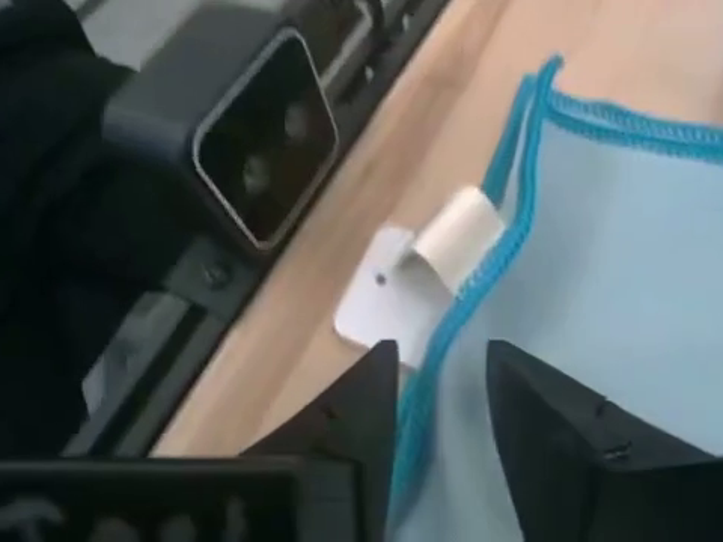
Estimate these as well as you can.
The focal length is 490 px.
The camera is separated from the surface at [606, 447] by 0.059m.
The surface at [674, 461] appears at a camera distance of 0.055m.
The image puts the surface at [282, 371] at a depth of 0.135m.
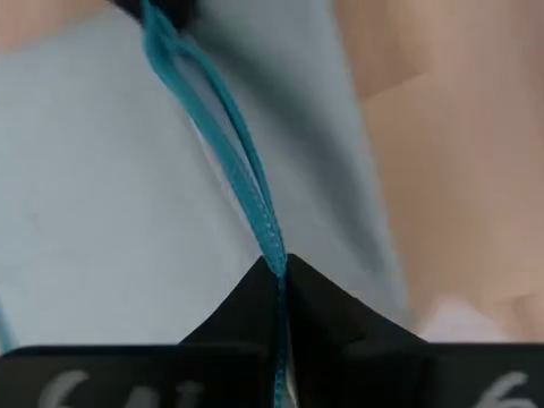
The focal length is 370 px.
The camera is separated from the surface at [283, 206] by 0.166m.
The surface at [534, 90] appears at a camera distance of 0.144m.
The image puts the surface at [125, 201] at a depth of 0.179m.
